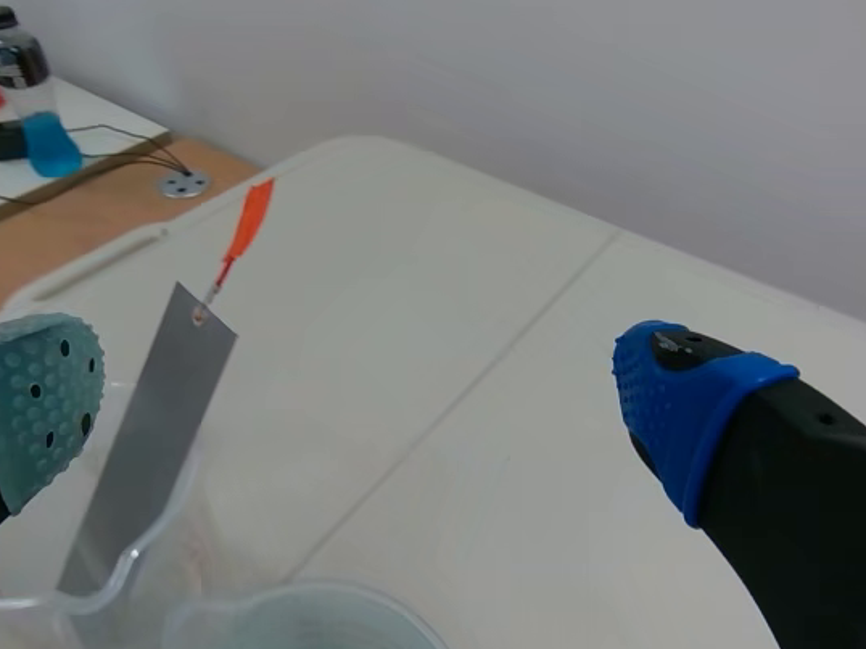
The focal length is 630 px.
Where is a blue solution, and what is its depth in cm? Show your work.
Location: (55, 155)
Edge pixels: (34, 115), (63, 174)
Size in the image = sqrt((63 - 34)^2 + (174 - 115)^2) = 66 px
Physical size: about 8.7 cm
Distance from the camera = focal length * physical size / size in the image = 630 * 8.7 / 66 = 83.0 cm
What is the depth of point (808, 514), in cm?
7.1
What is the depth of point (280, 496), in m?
0.317
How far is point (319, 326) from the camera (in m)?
0.406
